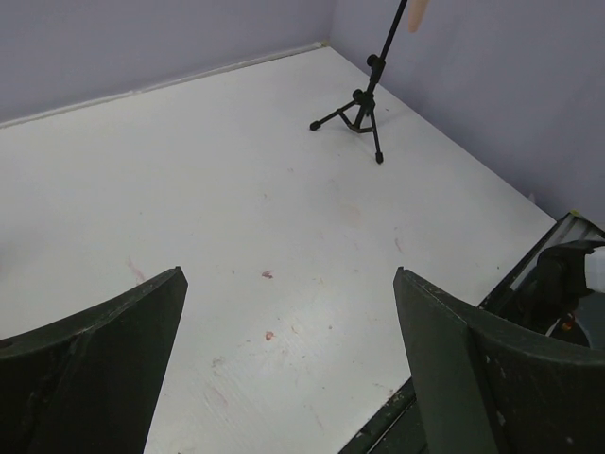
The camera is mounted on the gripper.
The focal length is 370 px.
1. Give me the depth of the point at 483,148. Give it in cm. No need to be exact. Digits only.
84
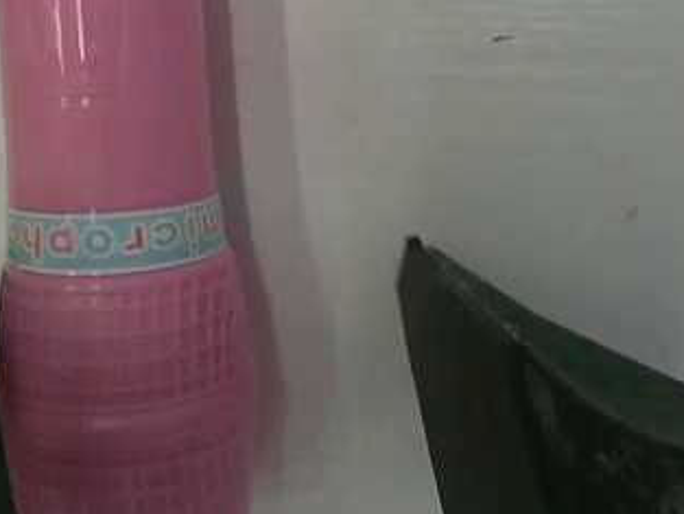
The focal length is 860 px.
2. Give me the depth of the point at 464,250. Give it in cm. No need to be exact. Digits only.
15
